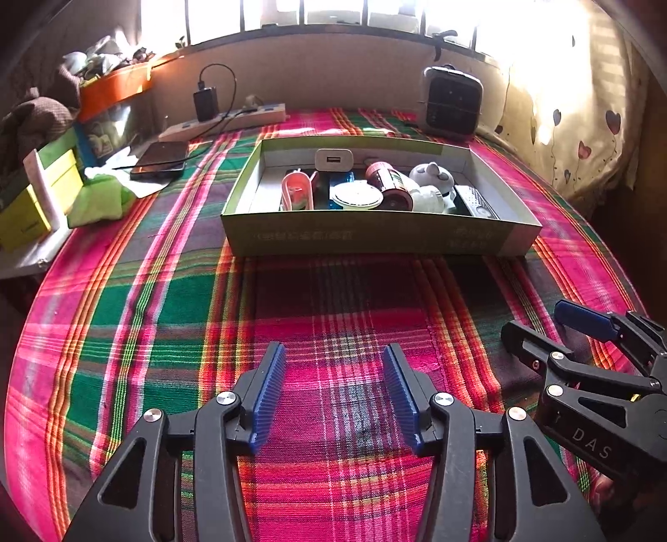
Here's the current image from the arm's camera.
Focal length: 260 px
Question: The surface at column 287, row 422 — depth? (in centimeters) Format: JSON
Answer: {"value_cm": 10.5}

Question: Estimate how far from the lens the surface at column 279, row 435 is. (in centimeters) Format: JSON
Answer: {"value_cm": 10.0}

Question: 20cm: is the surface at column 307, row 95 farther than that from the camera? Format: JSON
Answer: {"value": true}

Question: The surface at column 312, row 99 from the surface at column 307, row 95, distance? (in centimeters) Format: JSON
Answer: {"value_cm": 1.4}

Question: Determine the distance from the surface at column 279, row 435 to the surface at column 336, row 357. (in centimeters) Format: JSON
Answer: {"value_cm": 4.9}

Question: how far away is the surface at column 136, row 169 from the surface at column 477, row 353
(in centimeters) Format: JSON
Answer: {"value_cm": 39.0}

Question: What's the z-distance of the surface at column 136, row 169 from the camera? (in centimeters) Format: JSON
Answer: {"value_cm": 22.7}

